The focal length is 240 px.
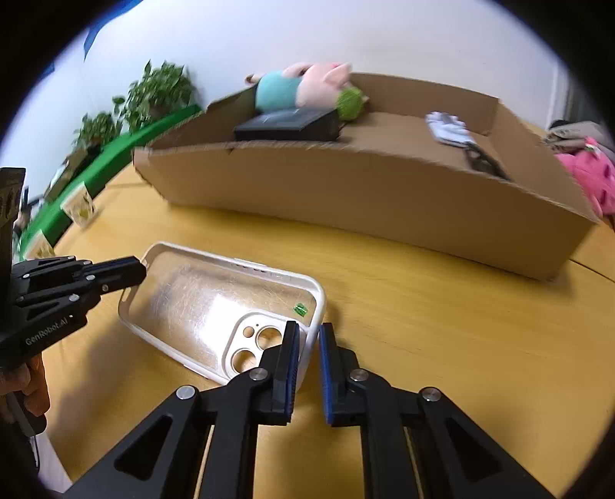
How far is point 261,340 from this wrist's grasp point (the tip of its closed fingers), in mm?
30

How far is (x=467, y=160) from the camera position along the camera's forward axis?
9.22 inches

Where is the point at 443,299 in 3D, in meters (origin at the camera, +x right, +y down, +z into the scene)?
(0.089, 0.022, 0.138)

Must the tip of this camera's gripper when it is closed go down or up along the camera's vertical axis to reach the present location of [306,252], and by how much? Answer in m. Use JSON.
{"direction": "up", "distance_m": 0.046}

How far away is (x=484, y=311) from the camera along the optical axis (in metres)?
0.13

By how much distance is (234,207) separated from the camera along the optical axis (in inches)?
8.20

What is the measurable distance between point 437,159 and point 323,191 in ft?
0.63

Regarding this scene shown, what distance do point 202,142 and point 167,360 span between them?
298mm

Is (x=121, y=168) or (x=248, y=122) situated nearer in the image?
(x=248, y=122)

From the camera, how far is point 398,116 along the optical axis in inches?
13.63

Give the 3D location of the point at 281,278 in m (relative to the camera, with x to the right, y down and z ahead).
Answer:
(-0.018, 0.008, 0.148)

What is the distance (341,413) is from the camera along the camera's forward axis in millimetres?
63

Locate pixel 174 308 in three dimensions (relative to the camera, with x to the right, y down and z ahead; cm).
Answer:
(-9.7, 3.1, 14.9)

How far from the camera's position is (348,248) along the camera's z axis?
17.5 cm

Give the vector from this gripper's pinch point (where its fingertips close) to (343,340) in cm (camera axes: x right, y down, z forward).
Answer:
(1.9, 0.7, 0.4)

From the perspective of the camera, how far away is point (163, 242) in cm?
17.4

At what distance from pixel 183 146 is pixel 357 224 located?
266mm

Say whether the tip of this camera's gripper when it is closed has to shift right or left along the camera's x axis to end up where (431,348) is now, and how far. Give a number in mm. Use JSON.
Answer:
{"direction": "right", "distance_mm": 72}

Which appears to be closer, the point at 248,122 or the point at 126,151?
the point at 248,122

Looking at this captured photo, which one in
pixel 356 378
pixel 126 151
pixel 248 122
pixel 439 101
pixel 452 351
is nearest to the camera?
pixel 356 378

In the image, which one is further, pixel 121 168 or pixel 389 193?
pixel 121 168

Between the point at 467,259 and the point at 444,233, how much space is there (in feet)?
0.12

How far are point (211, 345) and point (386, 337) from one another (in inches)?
4.19

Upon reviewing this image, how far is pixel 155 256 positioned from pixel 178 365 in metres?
0.10

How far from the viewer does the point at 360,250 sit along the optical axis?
0.17m

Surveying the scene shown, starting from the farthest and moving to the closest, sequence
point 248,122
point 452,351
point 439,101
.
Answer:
point 439,101 → point 248,122 → point 452,351

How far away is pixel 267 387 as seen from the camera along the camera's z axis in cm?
7.4
